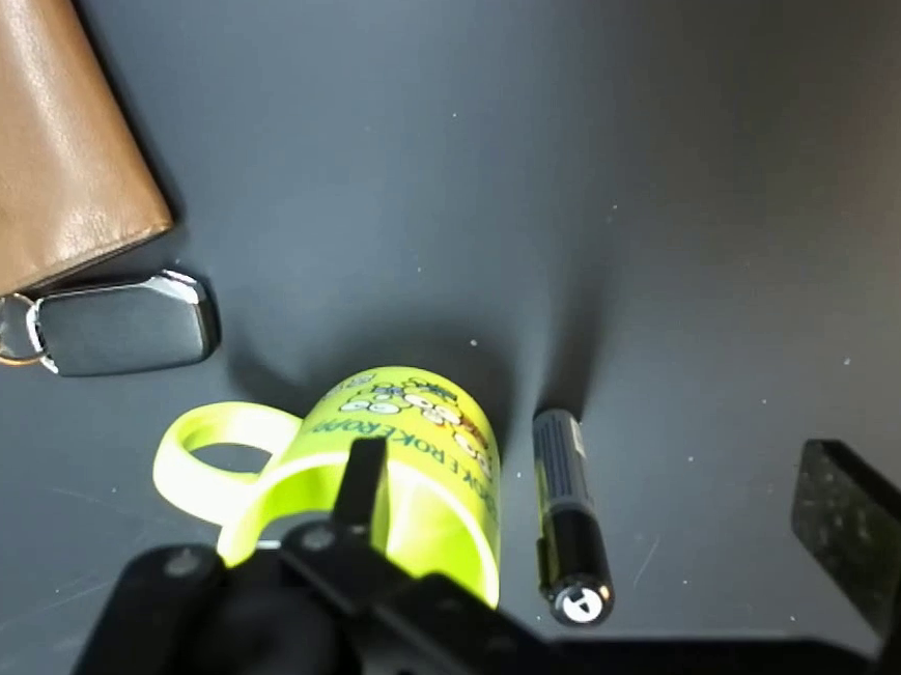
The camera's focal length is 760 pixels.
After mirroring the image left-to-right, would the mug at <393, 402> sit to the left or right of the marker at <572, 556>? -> Right.
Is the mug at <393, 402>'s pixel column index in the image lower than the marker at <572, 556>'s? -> Yes.
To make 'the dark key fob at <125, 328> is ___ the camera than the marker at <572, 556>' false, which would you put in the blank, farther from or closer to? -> Closer to.
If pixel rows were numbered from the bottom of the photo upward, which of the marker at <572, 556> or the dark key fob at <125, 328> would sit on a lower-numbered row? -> The marker.
